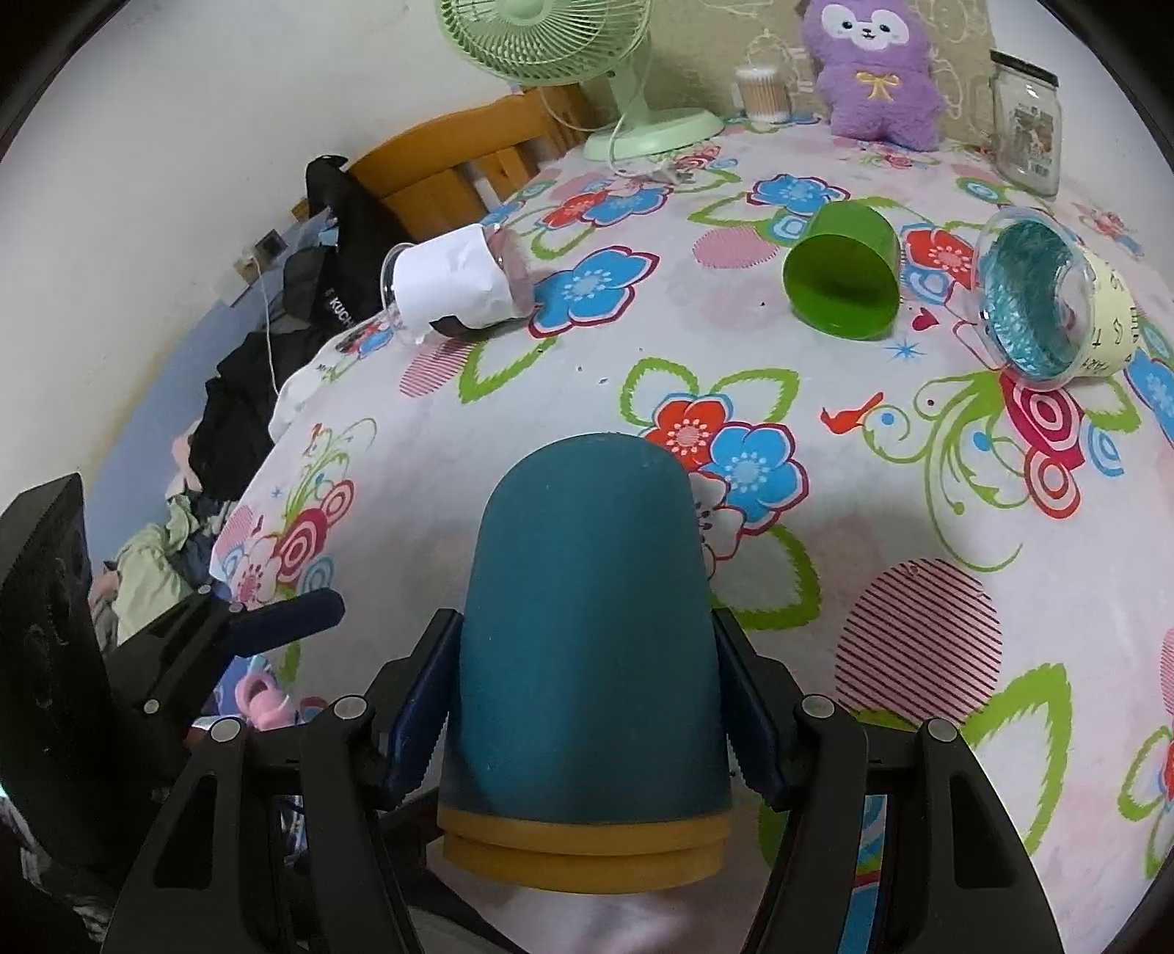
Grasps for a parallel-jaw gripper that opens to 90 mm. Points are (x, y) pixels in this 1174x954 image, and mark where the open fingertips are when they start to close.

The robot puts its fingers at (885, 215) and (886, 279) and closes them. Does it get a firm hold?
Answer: No

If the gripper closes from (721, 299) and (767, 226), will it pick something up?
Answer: No

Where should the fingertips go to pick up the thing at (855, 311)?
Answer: [[781, 265], [923, 285]]

